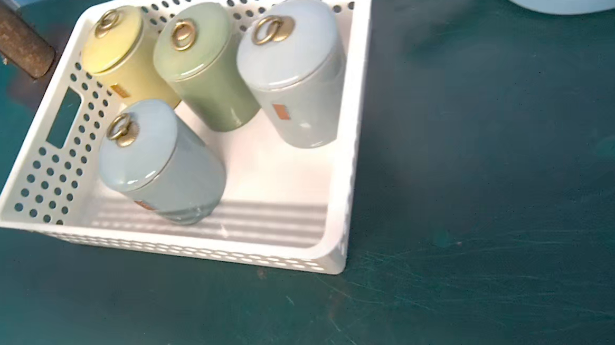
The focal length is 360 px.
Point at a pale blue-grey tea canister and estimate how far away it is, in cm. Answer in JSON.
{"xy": [159, 164], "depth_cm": 27.7}
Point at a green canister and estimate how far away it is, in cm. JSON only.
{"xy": [197, 41], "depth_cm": 30.2}
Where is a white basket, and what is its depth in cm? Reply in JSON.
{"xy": [278, 222], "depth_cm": 31.5}
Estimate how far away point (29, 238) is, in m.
0.444
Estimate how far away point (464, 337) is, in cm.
23.3
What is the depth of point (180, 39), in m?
0.305
